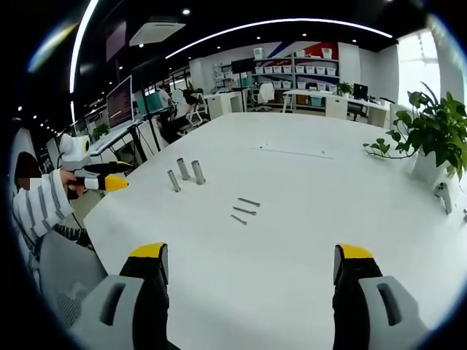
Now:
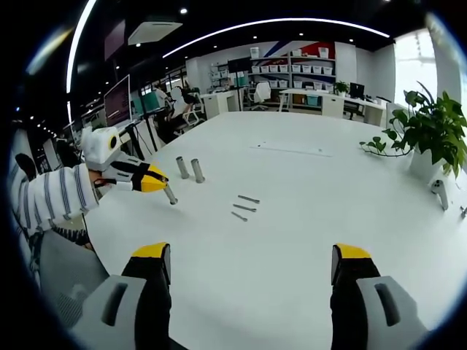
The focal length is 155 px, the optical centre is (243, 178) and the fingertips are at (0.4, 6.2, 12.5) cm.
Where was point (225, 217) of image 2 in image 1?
[225, 220]
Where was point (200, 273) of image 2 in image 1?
[198, 276]
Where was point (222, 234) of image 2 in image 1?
[221, 237]
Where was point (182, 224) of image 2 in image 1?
[182, 226]
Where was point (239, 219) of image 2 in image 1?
[239, 222]
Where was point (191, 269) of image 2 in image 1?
[189, 271]
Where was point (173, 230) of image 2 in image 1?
[173, 231]
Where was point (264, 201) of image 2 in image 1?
[265, 204]
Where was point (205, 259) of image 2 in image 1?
[204, 261]
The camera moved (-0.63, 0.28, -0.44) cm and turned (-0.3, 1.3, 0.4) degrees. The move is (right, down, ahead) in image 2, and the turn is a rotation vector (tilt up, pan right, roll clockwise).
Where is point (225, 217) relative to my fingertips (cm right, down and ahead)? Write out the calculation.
In image 1: (225, 220)
Lens distortion: small
Without the rotation = (225, 220) rotated by (0.3, -1.3, -0.4) degrees = (222, 219)
Shift in x = 222 - 225 = -3 px, too small to triangulate
Depth by eye ~ 30.1 cm
Right of the camera ~ -3.7 cm
Down from the camera ~ 7.8 cm
From the fingertips = (right, down, depth) - fingertips = (-3.7, 7.8, 30.1) - (0.4, 6.2, 12.5) = (-4.1, 1.6, 17.6) cm
Between the fingers? no
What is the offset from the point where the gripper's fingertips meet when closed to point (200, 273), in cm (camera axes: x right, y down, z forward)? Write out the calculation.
In image 1: (198, 276)
Lens distortion: too large to triangulate
Depth by eye ~ 20.6 cm
Right of the camera ~ -6.9 cm
Down from the camera ~ 15.2 cm
From the fingertips = (right, down, depth) - fingertips = (-6.9, 15.2, 20.6) - (0.4, 6.2, 12.5) = (-7.3, 9.0, 8.1) cm
Between the fingers? no
